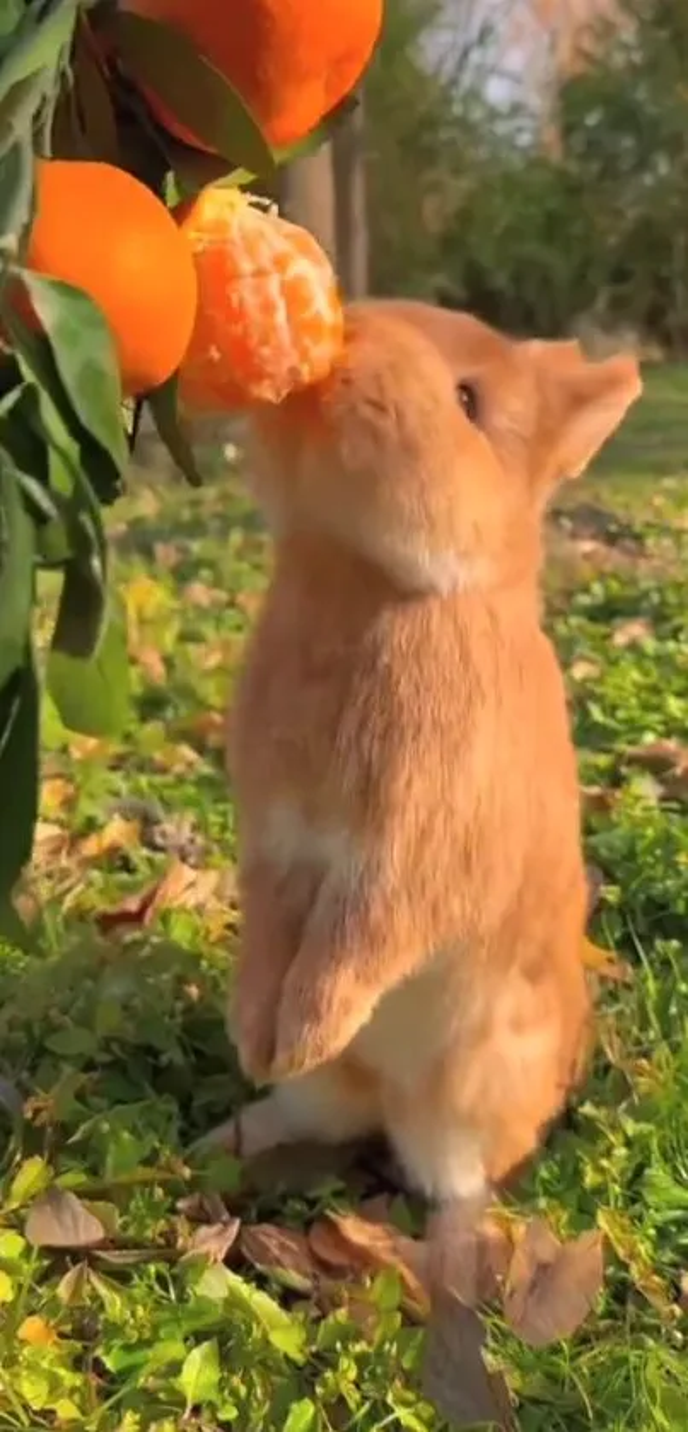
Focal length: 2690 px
Prompt: what length is the peeled orange at 255,304
Response: 5.7 centimeters.

Prompt: Whats the length of the orange rabbit at 412,753
Response: 29.1 centimeters.

Prompt: Give me the longest visible dimension of the orange fruit at 118,261.
Response: 5.7 centimeters.

Prompt: Could a parallel gripper set to 5 centimeters close around the orange rabbit at 412,753? Write 1 for yes and 0 for no.
Response: 0

